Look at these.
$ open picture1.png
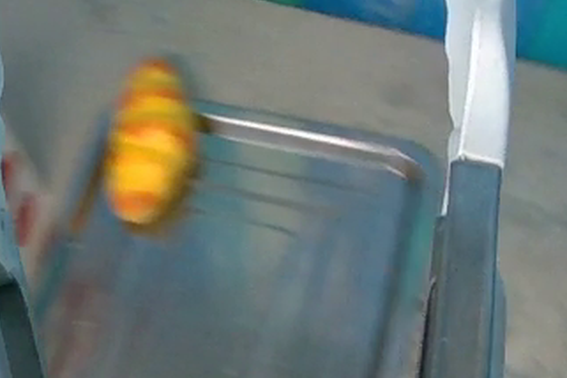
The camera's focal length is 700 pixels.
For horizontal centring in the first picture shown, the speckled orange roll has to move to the right.
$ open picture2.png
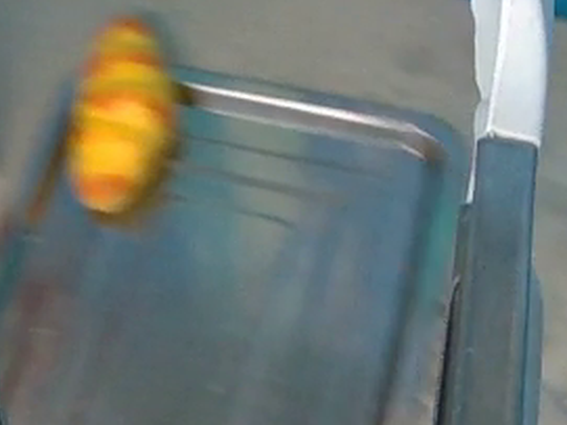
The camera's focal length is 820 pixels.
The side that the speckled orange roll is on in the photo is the left.
